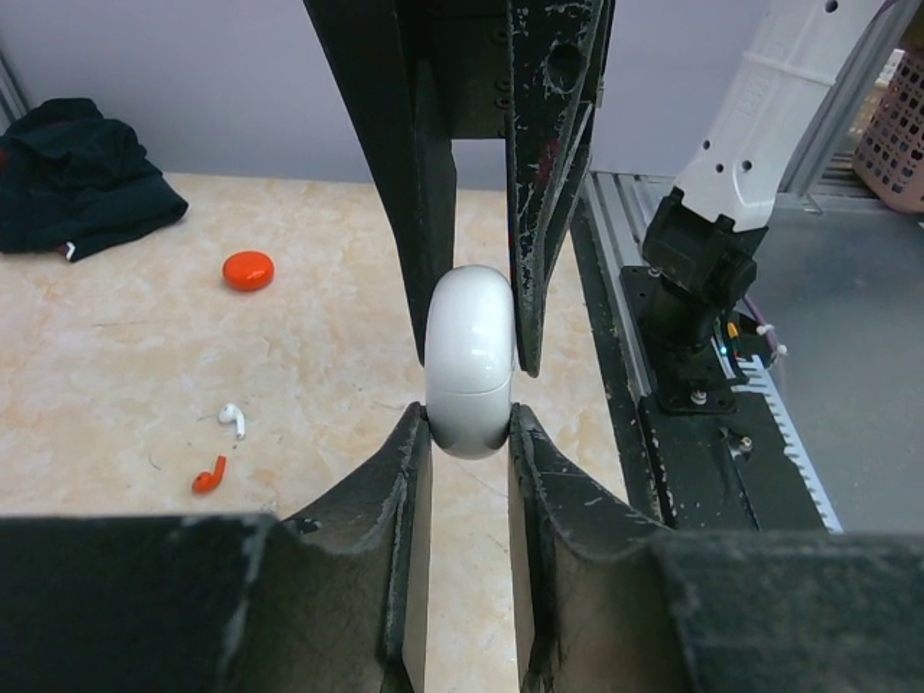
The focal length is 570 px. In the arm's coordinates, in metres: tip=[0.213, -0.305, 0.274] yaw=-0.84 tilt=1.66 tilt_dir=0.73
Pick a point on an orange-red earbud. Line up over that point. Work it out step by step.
Orange-red earbud: at (211, 475)
Where the gripper would land: (472, 419)
Error right in the image ≈ -0.192 m
Error up in the image ≈ 0.130 m (measured parallel to the ground, though from here the point appears below the landing spot)
Image right, in the arm's axes = (cos(yaw), sin(yaw)) = (cos(-0.84), sin(-0.84)) = (0.667, -0.745)
Image up, in the arm's axes = (-sin(yaw), cos(yaw)) = (0.745, 0.667)
Move = error right × image right + error up × image up = -0.192 × (0.667, -0.745) + 0.130 × (0.745, 0.667) = (-0.031, 0.230) m
Goal = tip + move = (0.213, -0.305) + (-0.031, 0.230) = (0.182, -0.075) m
Length of the move = √((-0.031)² + 0.230²) = 0.232 m
Lined up before the move (within 0.02 m)? 0.232 ≥ 0.02, so no
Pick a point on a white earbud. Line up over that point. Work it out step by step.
White earbud: at (230, 416)
Where the gripper would land: (472, 419)
Error right in the image ≈ -0.195 m
Error up in the image ≈ 0.186 m
Image right, in the arm's axes = (cos(yaw), sin(yaw)) = (cos(-0.84), sin(-0.84)) = (0.667, -0.745)
Image up, in the arm's axes = (-sin(yaw), cos(yaw)) = (0.745, 0.667)
Move = error right × image right + error up × image up = -0.195 × (0.667, -0.745) + 0.186 × (0.745, 0.667) = (0.009, 0.269) m
Goal = tip + move = (0.213, -0.305) + (0.009, 0.269) = (0.222, -0.036) m
Length of the move = √(0.009² + 0.269²) = 0.269 m
Lined up before the move (within 0.02 m)? 0.269 ≥ 0.02, so no
